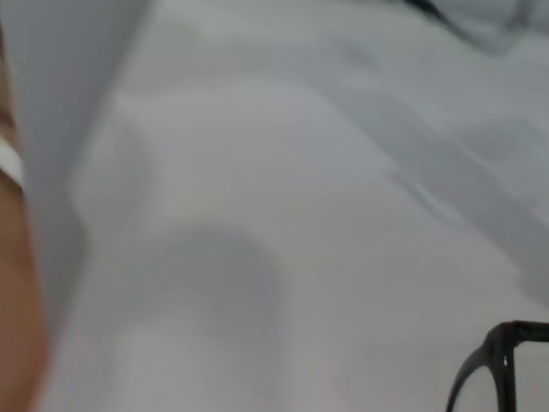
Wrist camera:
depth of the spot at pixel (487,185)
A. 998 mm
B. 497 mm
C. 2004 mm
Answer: B
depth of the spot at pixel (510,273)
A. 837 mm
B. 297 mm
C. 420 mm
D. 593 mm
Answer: C
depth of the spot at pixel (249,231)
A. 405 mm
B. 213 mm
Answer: A
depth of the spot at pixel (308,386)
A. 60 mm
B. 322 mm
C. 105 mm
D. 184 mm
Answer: B
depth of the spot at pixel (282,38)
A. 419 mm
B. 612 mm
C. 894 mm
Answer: B
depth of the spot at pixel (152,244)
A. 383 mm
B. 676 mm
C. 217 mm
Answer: A
